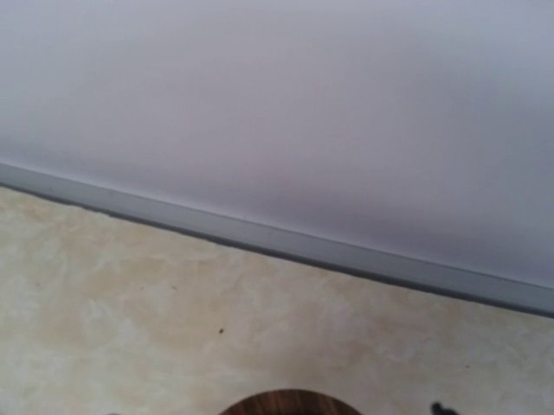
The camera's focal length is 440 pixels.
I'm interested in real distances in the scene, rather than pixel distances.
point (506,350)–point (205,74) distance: 25.8 cm
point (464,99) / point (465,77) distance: 1.3 cm
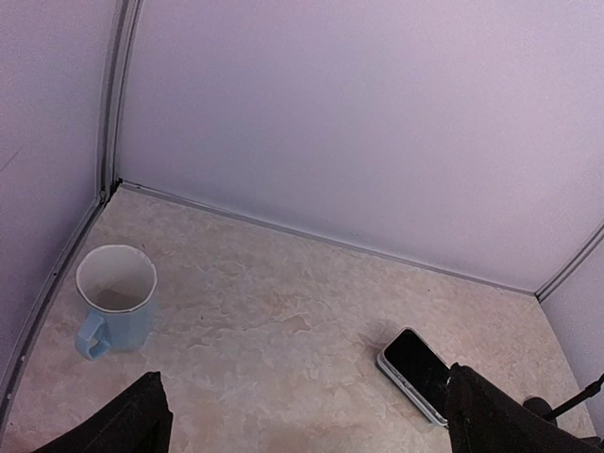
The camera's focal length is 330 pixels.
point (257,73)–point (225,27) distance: 8.3 cm
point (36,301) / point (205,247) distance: 27.4 cm
